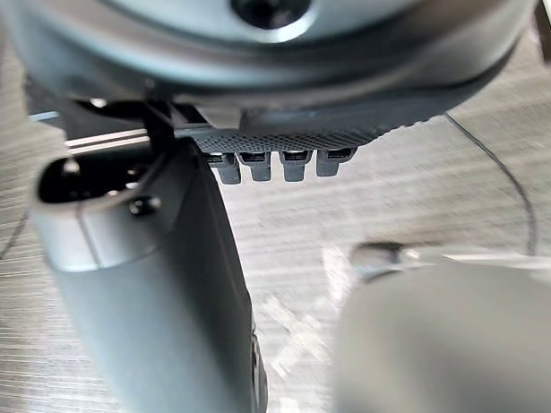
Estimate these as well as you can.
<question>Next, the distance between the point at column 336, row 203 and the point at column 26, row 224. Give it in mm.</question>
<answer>About 972mm</answer>
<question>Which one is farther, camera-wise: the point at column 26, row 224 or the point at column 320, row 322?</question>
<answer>The point at column 26, row 224</answer>
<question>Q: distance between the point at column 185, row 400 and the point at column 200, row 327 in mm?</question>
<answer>About 18mm</answer>
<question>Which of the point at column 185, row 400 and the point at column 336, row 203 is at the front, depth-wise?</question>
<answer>The point at column 185, row 400</answer>
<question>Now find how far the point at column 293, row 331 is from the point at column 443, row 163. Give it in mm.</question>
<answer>About 459mm</answer>
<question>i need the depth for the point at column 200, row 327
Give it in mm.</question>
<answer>About 61mm</answer>
